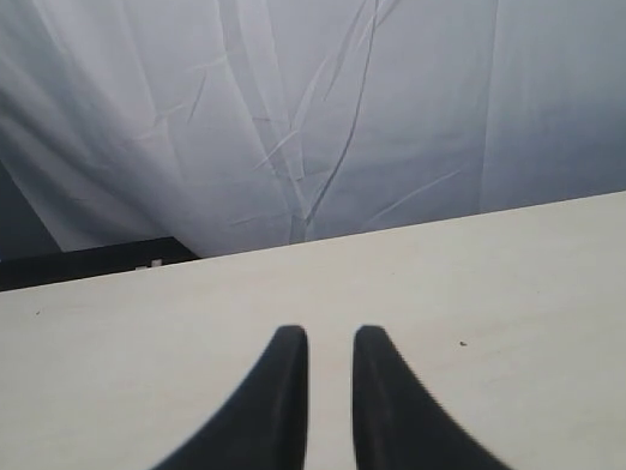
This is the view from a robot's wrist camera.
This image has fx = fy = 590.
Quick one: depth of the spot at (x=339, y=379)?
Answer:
504 mm
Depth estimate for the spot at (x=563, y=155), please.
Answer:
806 mm
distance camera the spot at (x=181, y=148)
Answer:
738 mm
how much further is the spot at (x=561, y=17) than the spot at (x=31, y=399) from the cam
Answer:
172 mm
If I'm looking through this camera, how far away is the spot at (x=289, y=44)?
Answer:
666 mm
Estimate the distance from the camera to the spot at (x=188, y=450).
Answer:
74 mm
